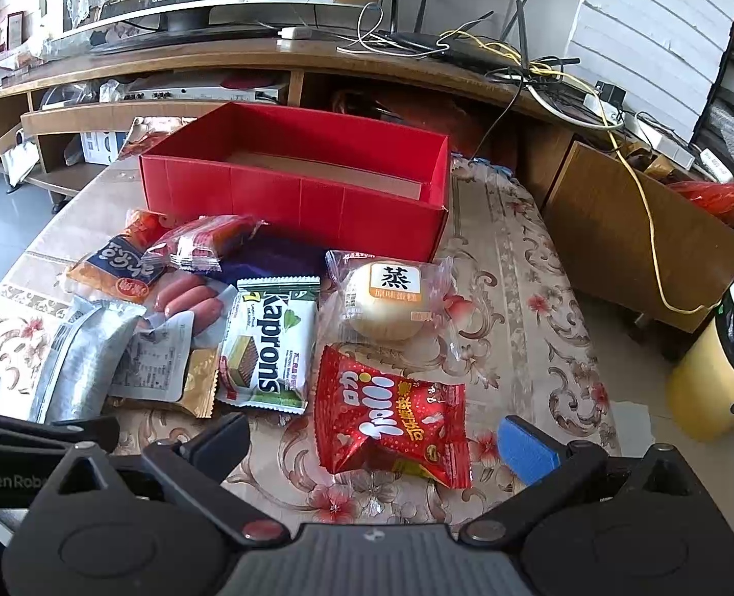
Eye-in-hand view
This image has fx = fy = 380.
(1) the depth at the empty red box seen at 294,192, in m? A rough figure will do.
Solution: ~0.30 m
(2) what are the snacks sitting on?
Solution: They're on a table covered with a beige, flower-patterned cloth.
(3) Give the depth of the point at 520,456 relative to the camera. [m] A rough figure will do.
Solution: ~0.11 m
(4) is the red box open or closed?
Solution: It's open at the top.
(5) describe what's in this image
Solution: A robot gripper is in front of a group of packaged snacks, with a red box behind them and a wooden desk with tangled cables in the background.
(6) Taking the point at 192,473 as the closer one, how much farther is the floral tablecloth seen at 517,301, in m? A rough figure will do.
Solution: ~0.26 m
